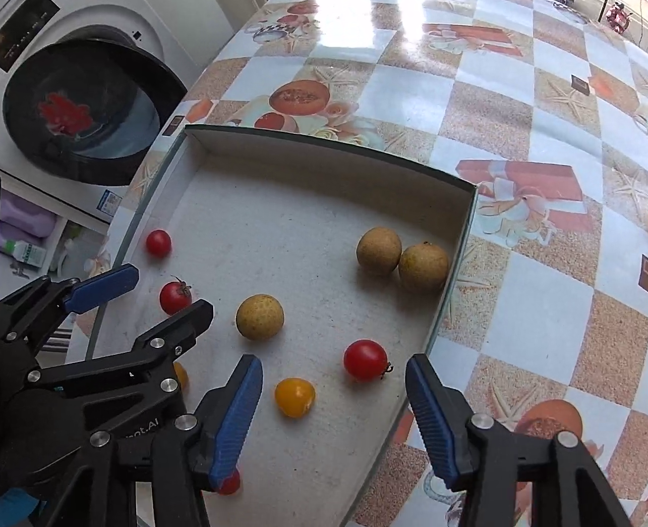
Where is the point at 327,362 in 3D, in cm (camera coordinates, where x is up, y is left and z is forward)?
(-5.5, -0.2, 16.8)

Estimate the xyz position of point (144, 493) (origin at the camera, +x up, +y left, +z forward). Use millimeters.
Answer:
(-181, 147, 166)

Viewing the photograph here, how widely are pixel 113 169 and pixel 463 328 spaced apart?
85.8 centimetres

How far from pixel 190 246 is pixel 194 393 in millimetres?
105

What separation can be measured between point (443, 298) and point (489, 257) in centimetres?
5.6

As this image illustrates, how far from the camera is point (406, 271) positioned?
15.2 cm

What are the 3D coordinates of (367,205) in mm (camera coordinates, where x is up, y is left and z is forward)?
(36, -26, 187)

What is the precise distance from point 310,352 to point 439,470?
0.119m

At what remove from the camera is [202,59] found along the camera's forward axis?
98.7 centimetres

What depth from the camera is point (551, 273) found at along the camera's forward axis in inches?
5.95

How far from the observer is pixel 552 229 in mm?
157

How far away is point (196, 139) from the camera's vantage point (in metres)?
0.217

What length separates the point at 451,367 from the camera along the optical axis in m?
0.154

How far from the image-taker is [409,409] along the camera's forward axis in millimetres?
154

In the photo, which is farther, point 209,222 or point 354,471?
point 209,222

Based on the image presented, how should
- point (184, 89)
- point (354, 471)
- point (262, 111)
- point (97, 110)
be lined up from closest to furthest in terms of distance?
1. point (354, 471)
2. point (262, 111)
3. point (184, 89)
4. point (97, 110)

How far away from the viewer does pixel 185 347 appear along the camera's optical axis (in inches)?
5.40

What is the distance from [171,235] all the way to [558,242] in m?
0.274

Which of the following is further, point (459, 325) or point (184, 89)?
point (184, 89)

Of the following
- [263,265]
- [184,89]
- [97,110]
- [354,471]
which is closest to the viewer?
[354,471]

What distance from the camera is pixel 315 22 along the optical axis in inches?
10.27

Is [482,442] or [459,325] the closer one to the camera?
[482,442]

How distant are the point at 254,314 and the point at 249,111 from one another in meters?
0.178
